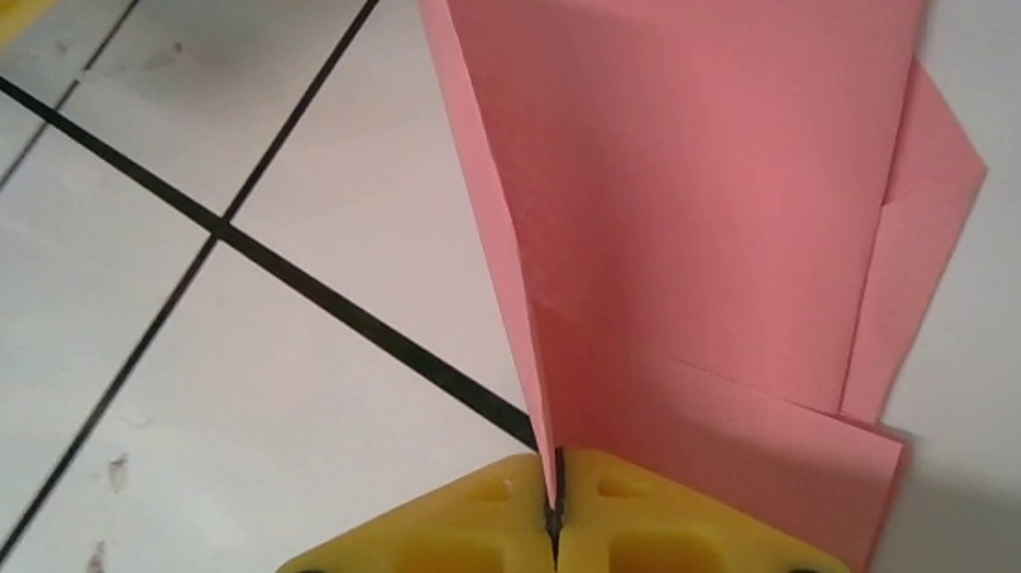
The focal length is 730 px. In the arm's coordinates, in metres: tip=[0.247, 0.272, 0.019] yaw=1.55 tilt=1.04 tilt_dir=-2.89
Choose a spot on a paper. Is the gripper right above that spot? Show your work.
Paper: at (672, 24)
Where the gripper would land: (588, 506)
Error right in the picture ≈ 0.022 m
Error up in the picture ≈ 0.075 m
Picture right, in the arm's axes = (cos(yaw), sin(yaw)) = (cos(1.55), sin(1.55)) = (0.021, 1.000)
Picture up, in the arm's axes = (-sin(yaw), cos(yaw)) = (-1.000, 0.021)
Move = error right × picture right + error up × picture up = 0.022 × (0.021, 1.000) + 0.075 × (-1.000, 0.021) = (-0.075, 0.024) m
New position = tip + move = (0.247, 0.272) + (-0.075, 0.024) = (0.172, 0.296) m
Length of the move = √((-0.075)² + 0.024²) = 0.079 m
Lined up (within 0.02 m)? 0.079 ≥ 0.02, so no
